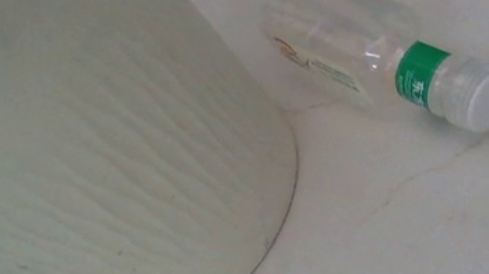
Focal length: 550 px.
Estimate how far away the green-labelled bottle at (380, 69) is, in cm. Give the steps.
True size ≈ 7.2 cm
Edges: (369, 106), (402, 5)
Size in pixels = √((402 − 369)² + (106 − 5)²) = 106 px
Depth = focal length × true size ÷ size in pixels = 550 × 7.2 ÷ 106 = 37.4 cm
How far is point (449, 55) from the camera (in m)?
0.324
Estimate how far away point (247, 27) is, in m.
0.553
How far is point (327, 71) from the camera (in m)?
0.385
